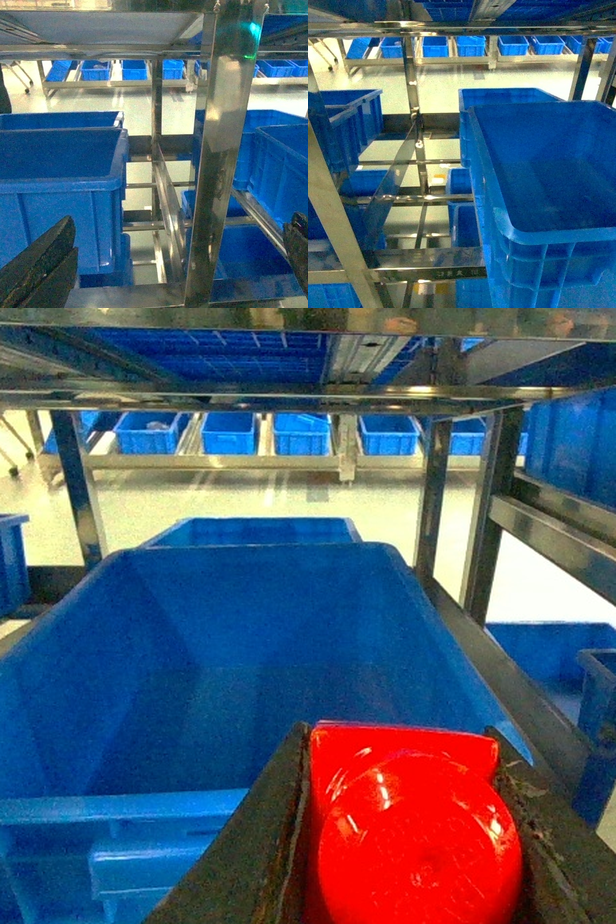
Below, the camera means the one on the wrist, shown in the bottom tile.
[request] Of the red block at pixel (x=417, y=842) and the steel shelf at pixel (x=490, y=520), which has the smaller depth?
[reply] the red block
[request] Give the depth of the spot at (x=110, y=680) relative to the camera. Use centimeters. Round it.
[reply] roughly 56 centimeters
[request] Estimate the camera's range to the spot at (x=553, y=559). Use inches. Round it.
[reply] roughly 30 inches
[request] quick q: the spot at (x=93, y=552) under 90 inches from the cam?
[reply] yep
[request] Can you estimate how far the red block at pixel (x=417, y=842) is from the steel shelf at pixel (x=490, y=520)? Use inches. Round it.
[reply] roughly 40 inches
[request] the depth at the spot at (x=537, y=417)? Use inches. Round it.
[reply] roughly 38 inches
